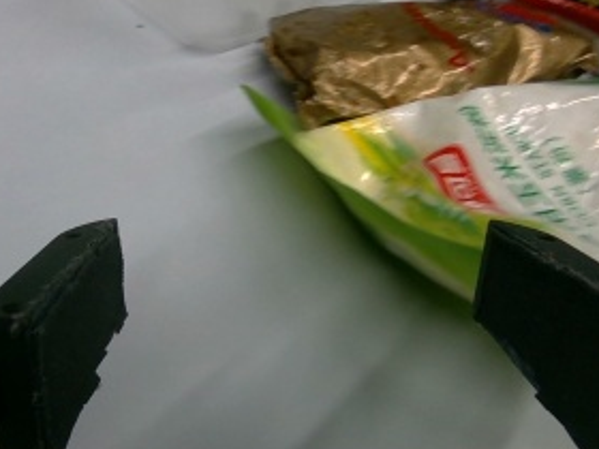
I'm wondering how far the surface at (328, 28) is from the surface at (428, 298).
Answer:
About 0.135 m
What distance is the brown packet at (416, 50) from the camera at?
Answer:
About 0.218 m
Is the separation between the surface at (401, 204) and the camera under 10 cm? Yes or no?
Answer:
No
